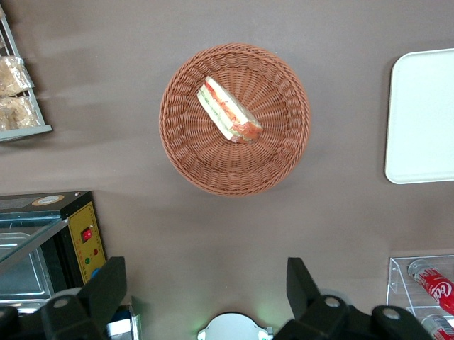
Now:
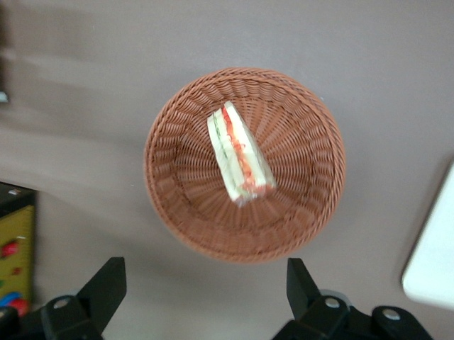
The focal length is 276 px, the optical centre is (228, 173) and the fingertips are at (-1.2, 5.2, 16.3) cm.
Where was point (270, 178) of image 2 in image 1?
[253, 120]
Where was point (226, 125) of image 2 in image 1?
[211, 93]
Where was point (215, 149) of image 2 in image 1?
[208, 112]
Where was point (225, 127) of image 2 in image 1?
[211, 95]
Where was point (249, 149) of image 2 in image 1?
[230, 102]
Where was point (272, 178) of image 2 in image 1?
[256, 121]
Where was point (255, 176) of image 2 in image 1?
[239, 118]
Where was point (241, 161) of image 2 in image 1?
[227, 112]
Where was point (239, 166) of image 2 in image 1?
[227, 116]
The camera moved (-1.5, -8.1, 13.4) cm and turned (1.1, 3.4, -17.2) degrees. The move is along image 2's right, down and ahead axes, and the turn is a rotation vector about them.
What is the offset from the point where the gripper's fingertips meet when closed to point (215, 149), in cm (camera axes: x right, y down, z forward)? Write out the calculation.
Match in image 1: (208, 112)
Lens distortion: small
Without the rotation = (208, 112) rotated by (-1.1, -3.4, 17.2) degrees = (210, 112)
Parallax in y = 112 − 149 = -37 px
Pixels from centre = 112 − 173 = -61 px
Depth = (focal length × move down − pixels from centre × move ahead) / parallax = (276 × (-8.1) − (-61) × 13.4) / (-37) = (-2235.6 − (-817.4)) / (-37) = -1418.2 / (-37) = 38.3 cm
Right of the camera = (x − centre x) × depth / focal length = (215 − 228) × 38.3 / 276 = -1.8 cm
Down from the camera = (y − centre y) × depth / focal length = (149 − 173) × 38.3 / 276 = -3.3 cm
From the fingertips = (right, down, depth) − fingertips = (-1.8, -3.3, 38.3) − (-1.2, 5.2, 16.3) = (-0.6, -8.5, 22.0) cm
Between the fingers? no
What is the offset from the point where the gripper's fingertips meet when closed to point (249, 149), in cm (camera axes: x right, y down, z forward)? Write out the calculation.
Match in image 1: (230, 102)
Lens distortion: small
Without the rotation = (230, 102) rotated by (-1.1, -3.4, 17.2) degrees = (234, 109)
Parallax in y = 109 − 149 = -40 px
Pixels from centre = 109 − 173 = -64 px
Depth = (focal length × move down − pixels from centre × move ahead) / parallax = (276 × (-8.1) − (-64) × 13.4) / (-40) = (-2235.6 − (-857.6)) / (-40) = -1378 / (-40) = 34.5 cm
Right of the camera ≈ 2.5 cm
Down from the camera ≈ -3.1 cm
From the fingertips = (right, down, depth) − fingertips = (2.5, -3.1, 34.5) − (-1.2, 5.2, 16.3) = (3.7, -8.3, 18.2) cm
Between the fingers? no
